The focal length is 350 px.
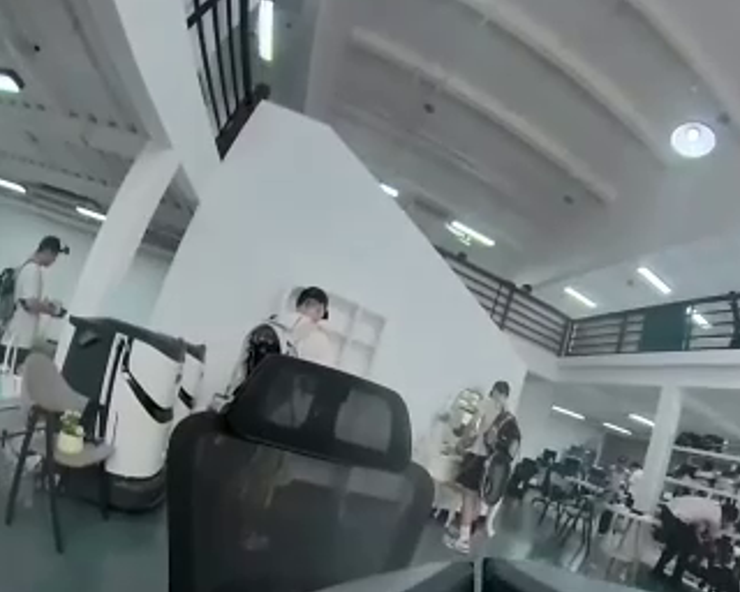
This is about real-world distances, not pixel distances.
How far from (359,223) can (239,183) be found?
126.6 cm

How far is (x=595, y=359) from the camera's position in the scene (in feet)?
15.04

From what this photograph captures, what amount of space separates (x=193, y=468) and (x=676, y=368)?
16.209 ft

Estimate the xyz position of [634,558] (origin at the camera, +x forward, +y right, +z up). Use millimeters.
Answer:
(2018, 2381, -2408)

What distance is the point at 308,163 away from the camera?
12.549 ft

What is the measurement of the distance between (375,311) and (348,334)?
37.3cm

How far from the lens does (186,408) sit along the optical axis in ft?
9.03

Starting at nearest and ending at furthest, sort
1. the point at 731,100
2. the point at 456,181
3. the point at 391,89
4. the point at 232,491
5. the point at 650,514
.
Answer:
the point at 232,491 < the point at 650,514 < the point at 731,100 < the point at 391,89 < the point at 456,181

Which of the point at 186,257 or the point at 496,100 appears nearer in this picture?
the point at 186,257

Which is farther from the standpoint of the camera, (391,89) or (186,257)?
(391,89)

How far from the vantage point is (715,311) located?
3163 mm

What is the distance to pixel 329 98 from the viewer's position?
609.3 cm

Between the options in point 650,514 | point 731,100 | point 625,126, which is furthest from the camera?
point 625,126

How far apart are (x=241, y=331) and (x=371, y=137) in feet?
15.31

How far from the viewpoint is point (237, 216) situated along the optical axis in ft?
11.69

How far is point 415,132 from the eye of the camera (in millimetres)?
6160

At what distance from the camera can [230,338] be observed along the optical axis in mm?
3252

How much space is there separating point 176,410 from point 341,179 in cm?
266.9

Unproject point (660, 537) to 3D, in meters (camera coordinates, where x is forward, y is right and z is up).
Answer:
(2.265, 3.003, -2.503)

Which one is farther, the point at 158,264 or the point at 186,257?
the point at 158,264

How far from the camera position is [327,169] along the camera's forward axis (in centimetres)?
384.6

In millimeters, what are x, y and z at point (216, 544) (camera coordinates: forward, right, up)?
(522, -298, -409)

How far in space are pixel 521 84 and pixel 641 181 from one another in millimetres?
2629
